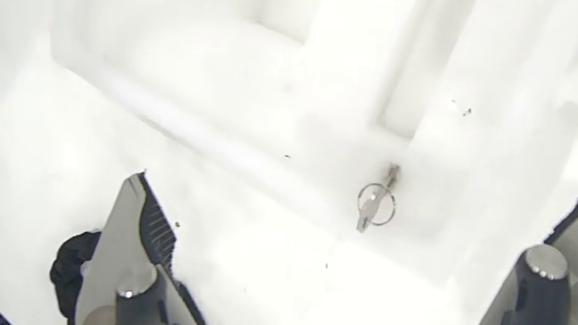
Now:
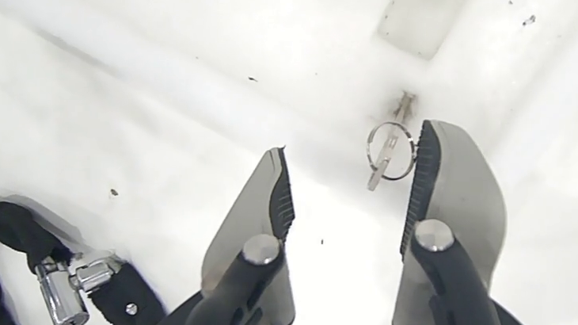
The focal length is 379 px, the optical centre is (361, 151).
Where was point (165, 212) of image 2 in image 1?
[213, 241]
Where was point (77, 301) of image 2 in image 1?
hidden
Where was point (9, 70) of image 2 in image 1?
[117, 134]
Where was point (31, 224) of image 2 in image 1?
hidden
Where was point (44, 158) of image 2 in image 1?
hidden
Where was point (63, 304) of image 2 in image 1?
hidden
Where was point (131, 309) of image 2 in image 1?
hidden
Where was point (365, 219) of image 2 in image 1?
[359, 248]
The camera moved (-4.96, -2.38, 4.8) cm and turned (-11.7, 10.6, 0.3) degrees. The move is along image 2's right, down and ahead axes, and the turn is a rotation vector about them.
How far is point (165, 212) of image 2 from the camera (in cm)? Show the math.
Match in image 1: (213, 241)
Lens distortion: small
Without the rotation = (213, 241) rotated by (11.7, -10.6, -0.3) degrees = (131, 167)
Parallax in y = 167 - 212 = -45 px
Pixels from centre = 167 - 151 = 16 px
Depth = (focal length * move down - pixels from centre * move ahead) / parallax = (379 * (-2.38) - 16 * 4.8) / (-45) = (-902.02 - 76.8) / (-45) = -978.82 / (-45) = 21.8 cm
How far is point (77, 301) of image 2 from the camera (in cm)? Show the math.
Match in image 1: hidden, so can't triangulate
Depth by eye: about 22.5 cm
